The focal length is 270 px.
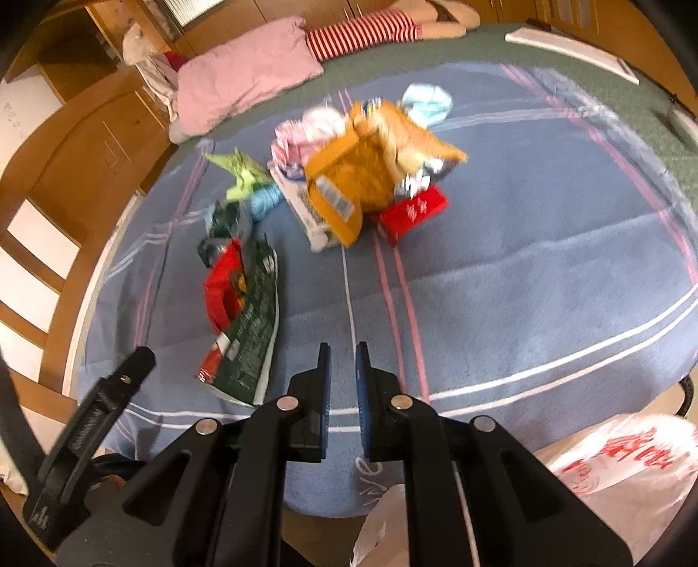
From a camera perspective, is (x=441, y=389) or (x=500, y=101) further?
(x=500, y=101)

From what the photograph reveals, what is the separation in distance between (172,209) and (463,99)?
562 mm

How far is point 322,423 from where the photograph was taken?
71 millimetres

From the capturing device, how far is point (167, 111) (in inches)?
30.22

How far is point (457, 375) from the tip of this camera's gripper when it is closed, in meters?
0.079

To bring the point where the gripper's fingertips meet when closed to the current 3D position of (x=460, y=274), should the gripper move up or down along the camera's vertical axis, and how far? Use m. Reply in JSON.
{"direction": "up", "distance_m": 0.044}

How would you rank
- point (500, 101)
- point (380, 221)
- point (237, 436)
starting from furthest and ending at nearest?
point (500, 101)
point (380, 221)
point (237, 436)

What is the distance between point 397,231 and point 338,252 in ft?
0.207

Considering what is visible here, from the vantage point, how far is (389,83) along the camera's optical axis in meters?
0.421

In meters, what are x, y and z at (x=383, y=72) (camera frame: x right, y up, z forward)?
(0.088, 0.491, 0.477)

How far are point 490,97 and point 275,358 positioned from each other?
462 millimetres

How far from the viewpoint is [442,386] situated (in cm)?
15.5

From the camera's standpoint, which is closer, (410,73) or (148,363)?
(148,363)

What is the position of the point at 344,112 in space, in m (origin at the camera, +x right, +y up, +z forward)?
(-0.001, 0.295, 0.396)

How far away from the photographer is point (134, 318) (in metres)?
0.314

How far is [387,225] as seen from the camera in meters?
0.199

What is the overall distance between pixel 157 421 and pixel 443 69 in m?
0.745

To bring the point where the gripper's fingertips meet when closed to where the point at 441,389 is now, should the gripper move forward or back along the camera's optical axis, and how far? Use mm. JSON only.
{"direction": "forward", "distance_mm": 25}

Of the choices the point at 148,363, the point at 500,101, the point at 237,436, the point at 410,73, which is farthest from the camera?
the point at 410,73

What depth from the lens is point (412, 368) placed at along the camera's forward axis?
0.168m

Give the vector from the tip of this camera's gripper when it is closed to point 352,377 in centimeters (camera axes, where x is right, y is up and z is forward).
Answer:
(0.4, -2.9, 4.9)

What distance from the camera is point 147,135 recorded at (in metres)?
0.671

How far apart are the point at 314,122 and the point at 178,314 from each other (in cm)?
28.3

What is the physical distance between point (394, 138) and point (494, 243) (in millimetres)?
112

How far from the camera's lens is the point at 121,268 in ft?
1.403

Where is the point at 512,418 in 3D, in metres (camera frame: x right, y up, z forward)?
(0.104, -0.085, 0.129)
